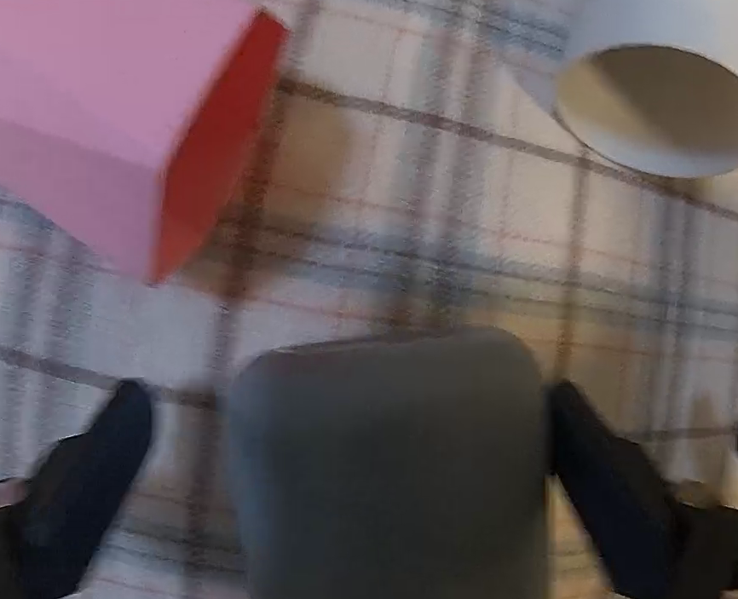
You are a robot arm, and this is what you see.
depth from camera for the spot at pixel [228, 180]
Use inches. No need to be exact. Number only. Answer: 5
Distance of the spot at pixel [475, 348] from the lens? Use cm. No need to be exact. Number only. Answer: 9
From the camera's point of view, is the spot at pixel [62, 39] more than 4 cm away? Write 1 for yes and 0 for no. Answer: 1
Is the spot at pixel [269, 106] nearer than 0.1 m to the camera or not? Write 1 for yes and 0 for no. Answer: 0
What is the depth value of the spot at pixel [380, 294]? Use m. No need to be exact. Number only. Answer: 0.15
